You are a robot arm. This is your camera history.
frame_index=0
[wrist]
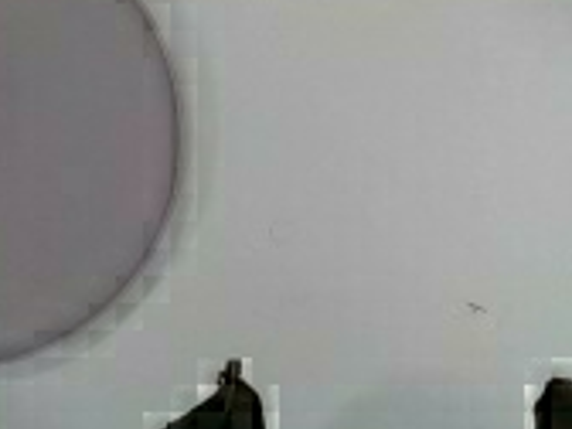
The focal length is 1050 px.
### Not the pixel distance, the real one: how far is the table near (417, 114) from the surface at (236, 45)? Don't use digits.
four inches

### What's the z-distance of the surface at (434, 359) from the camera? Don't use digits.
twenty inches

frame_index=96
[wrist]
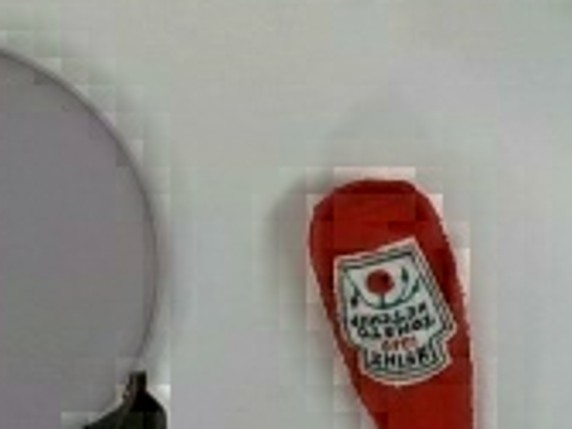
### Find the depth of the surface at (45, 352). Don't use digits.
twenty inches

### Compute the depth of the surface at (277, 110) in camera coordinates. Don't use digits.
twenty-one inches

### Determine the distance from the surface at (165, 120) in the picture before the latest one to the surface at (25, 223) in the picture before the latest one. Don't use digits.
three inches

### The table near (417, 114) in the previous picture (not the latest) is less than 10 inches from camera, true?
nope

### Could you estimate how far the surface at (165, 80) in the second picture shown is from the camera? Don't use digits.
twenty-one inches

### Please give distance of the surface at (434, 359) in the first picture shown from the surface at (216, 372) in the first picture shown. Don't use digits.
four inches

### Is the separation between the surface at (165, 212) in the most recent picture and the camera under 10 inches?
nope

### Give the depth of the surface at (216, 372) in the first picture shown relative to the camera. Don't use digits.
twenty inches

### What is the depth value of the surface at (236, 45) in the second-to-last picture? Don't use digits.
twenty inches

